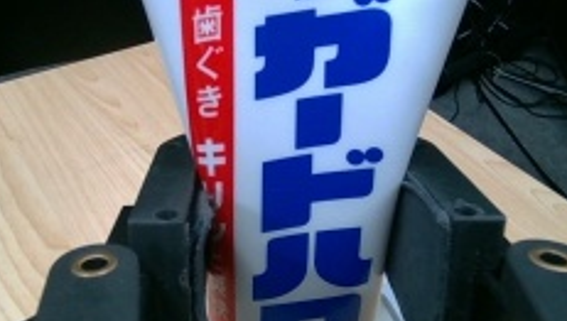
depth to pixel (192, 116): 7.5 centimetres
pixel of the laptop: Not found
